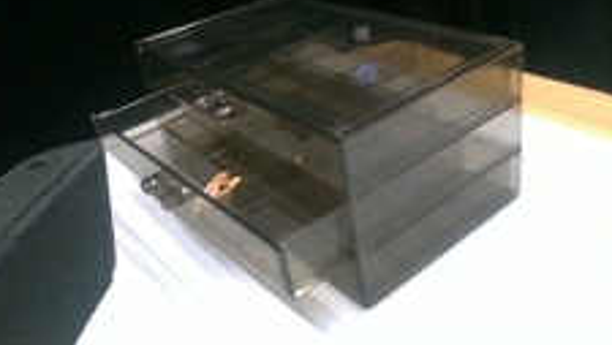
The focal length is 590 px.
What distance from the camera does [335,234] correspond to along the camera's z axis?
11.19 inches

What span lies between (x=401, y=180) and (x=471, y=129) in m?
0.055

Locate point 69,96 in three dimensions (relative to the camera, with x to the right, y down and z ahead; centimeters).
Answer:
(-43.7, -14.1, 108.0)

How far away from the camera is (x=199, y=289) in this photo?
351 mm

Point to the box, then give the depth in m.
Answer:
(379, 118), 0.272 m

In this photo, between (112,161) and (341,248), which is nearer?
(341,248)

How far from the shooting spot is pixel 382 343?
298mm

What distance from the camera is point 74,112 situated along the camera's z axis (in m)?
1.099

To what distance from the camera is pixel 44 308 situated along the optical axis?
0.251 feet

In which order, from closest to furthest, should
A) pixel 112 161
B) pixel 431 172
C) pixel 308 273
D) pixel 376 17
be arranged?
pixel 308 273 → pixel 431 172 → pixel 376 17 → pixel 112 161

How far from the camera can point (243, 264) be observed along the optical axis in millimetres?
355

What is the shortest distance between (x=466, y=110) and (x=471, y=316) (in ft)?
0.346

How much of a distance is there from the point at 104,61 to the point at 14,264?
1.107m

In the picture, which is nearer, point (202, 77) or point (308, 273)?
point (308, 273)

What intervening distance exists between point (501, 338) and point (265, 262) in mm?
119

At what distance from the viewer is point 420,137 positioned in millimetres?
295

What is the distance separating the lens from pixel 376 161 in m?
0.280

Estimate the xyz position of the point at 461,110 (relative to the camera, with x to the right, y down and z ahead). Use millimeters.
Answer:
(81, -33, 308)
